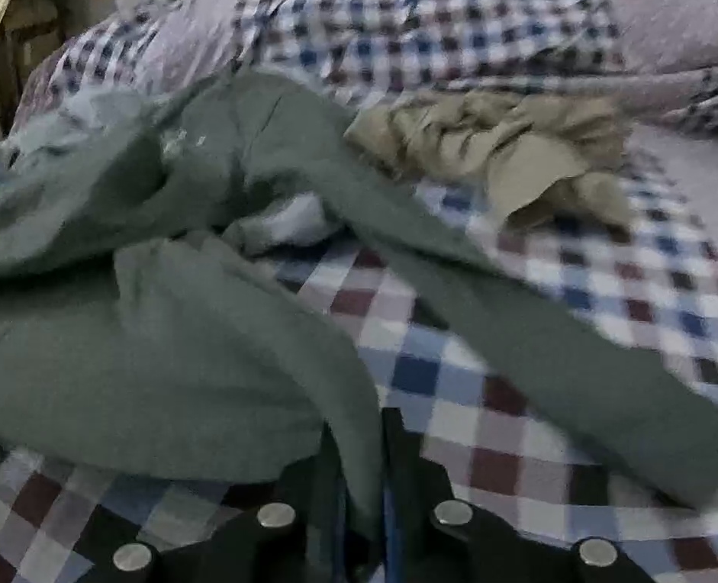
1. How far is the spot at (x=447, y=24) from where the picture was taken?
25.5 inches
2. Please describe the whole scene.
A black gripper holds part of a grey-green garment that is spread loosely over a checked bed cover. A crumpled beige cloth lies further back, with more checked and pale pinkish bedding behind it.
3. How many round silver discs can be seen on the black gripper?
Four silver discs
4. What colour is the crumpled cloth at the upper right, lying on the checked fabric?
It is beige, or a light tan.
